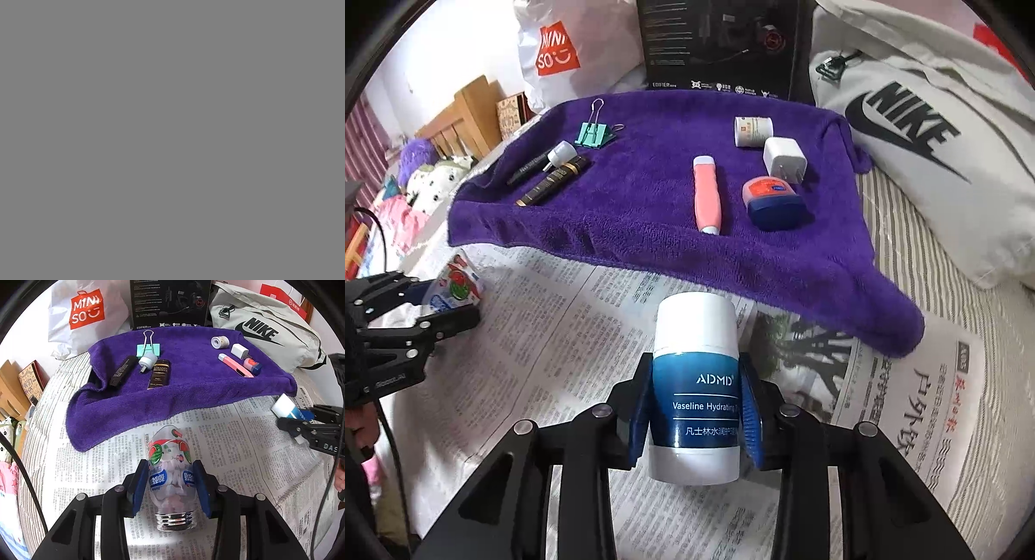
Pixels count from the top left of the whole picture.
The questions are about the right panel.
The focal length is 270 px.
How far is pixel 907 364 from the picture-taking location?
11.1cm

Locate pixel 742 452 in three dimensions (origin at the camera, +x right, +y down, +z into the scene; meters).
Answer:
(0.022, 0.074, 0.105)

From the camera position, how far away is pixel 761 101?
0.207m

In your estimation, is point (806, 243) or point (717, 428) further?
point (806, 243)

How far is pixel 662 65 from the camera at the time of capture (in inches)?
10.70

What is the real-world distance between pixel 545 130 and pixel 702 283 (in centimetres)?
28.3

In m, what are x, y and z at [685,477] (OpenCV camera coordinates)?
(-0.004, 0.066, 0.077)

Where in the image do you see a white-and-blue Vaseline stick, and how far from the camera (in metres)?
[697, 383], 0.090 metres

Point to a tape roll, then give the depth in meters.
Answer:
(753, 130), 0.189 meters

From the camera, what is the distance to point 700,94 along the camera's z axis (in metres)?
0.221

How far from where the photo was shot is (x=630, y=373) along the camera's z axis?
126mm

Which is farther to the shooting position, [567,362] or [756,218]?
[756,218]

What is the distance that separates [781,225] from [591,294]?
12.4cm

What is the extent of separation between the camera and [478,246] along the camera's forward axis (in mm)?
183

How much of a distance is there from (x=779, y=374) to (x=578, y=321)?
0.373 feet

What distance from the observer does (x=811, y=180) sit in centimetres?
18.2

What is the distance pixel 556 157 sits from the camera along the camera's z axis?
198 millimetres

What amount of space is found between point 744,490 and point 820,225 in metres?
0.158

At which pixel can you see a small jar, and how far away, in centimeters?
(772, 200), 14.4 centimeters

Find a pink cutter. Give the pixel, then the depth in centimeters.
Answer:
[708,194], 16.3 centimeters

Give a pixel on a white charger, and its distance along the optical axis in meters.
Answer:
[786, 162], 0.167 meters
